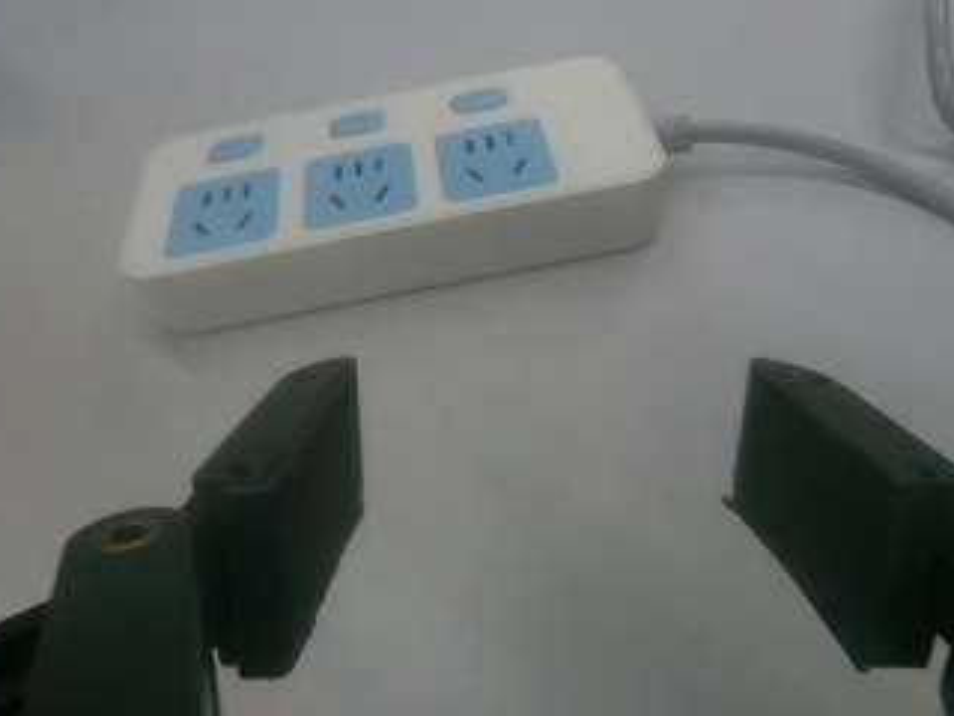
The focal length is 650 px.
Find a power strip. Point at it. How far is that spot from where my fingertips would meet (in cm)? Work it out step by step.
Where the fingertips would meet: pixel (545, 395), depth ≈ 11.2 cm
Power strip: pixel (460, 180), depth ≈ 19.5 cm
Forward = object depth - fingertip depth = 19.5 - 11.2 = 8.3 cm
Right of the fingertips ≈ -1.9 cm
Down from the fingertips ≈ -6.0 cm
Straight-line distance = √(forward² + right² + down²) = √(8.3² + (-1.9)² + (-6.0)²) = 10.4 cm
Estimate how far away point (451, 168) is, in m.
0.20
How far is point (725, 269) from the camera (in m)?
0.20
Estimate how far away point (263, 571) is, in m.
0.07
